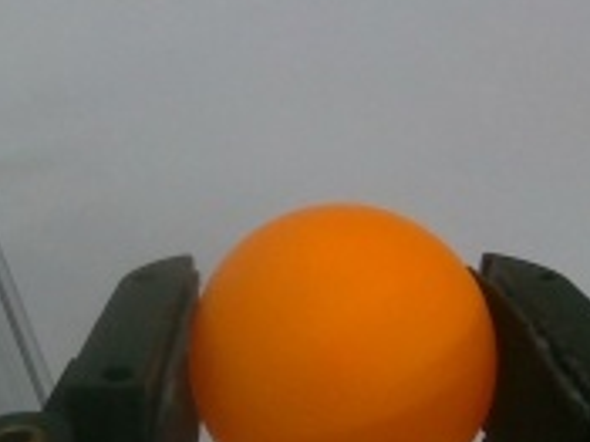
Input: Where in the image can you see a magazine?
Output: not visible
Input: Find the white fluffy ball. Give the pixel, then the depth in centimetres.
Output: no white fluffy ball visible
Input: Is the orange ball at (345,362) farther from the camera than the spot at pixel (96,72)?
Output: no
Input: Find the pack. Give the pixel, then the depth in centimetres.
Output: not found
